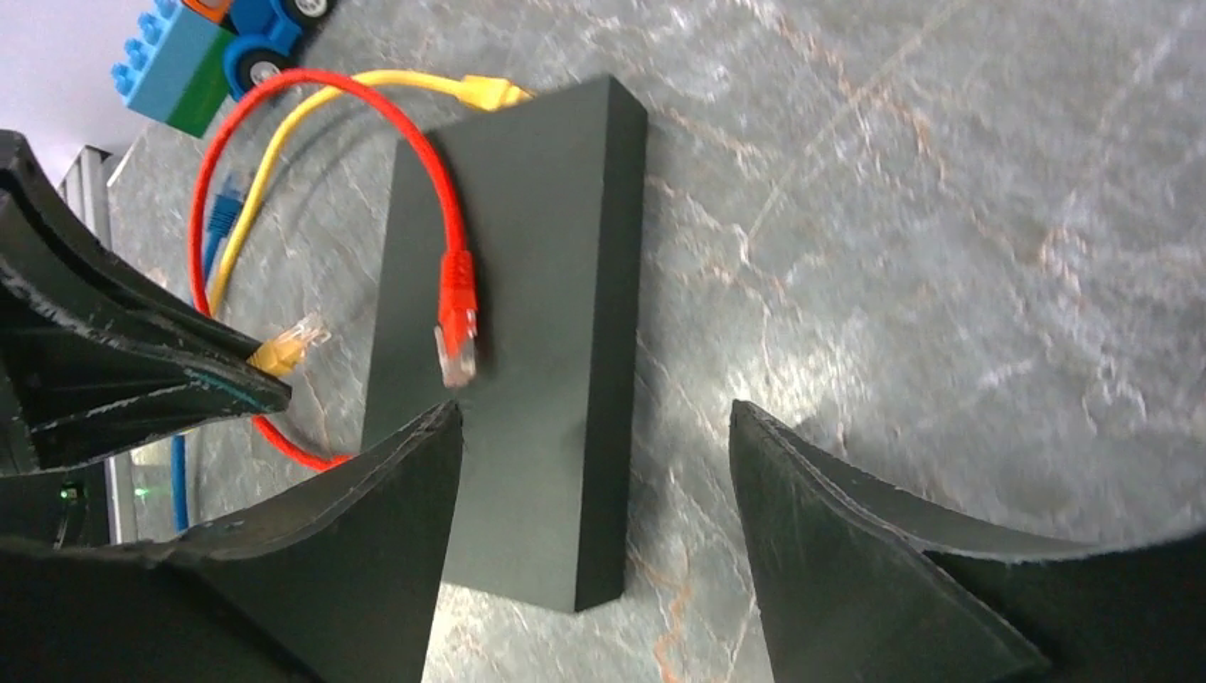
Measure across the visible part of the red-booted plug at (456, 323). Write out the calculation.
True span ~ 4.3 cm
Endpoints: (456, 252), (456, 386)
Span in the image = 386 - 252 = 134 px
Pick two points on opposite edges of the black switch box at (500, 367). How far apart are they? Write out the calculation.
True span ~ 15.5 cm
Endpoints: (489, 591), (513, 107)
Span in the image = sqrt((513 - 489)**2 + (591 - 107)**2) = 485 px
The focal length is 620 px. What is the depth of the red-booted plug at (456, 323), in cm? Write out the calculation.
Distance = focal length * true span / span in the image = 620 * 4.3 / 134 = 19.9 cm
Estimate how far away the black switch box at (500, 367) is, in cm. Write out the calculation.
Distance = focal length * true span / span in the image = 620 * 15.5 / 485 = 19.8 cm
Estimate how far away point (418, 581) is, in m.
0.11
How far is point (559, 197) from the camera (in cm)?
19.0
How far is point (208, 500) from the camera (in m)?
0.32
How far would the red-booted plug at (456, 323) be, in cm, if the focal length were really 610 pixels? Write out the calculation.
Distance = focal length * true span / span in the image = 610 * 4.3 / 134 = 19.6 cm
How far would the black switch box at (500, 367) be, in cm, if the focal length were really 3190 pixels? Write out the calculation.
Distance = focal length * true span / span in the image = 3190 * 15.5 / 485 = 101.9 cm
